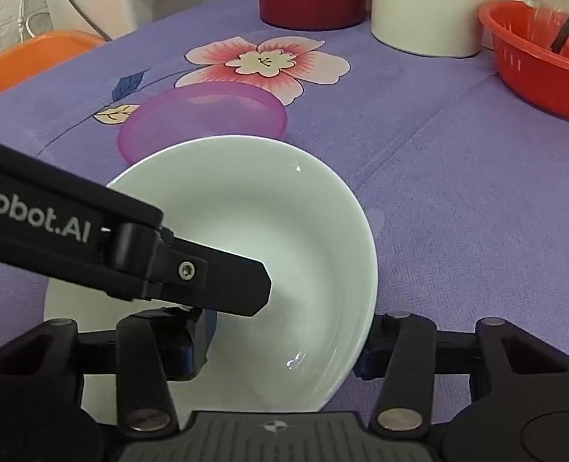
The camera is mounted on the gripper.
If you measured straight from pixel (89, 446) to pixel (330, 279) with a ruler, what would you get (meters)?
Estimated: 0.088m.
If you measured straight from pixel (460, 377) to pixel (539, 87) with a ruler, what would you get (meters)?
Estimated: 0.275m.
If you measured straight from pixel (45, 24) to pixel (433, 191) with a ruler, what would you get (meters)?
Estimated: 0.993m.
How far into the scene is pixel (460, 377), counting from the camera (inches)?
Roughly 6.8in from the viewpoint.
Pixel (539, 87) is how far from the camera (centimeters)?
Its depth is about 31.3cm.
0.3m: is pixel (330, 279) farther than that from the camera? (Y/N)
N.
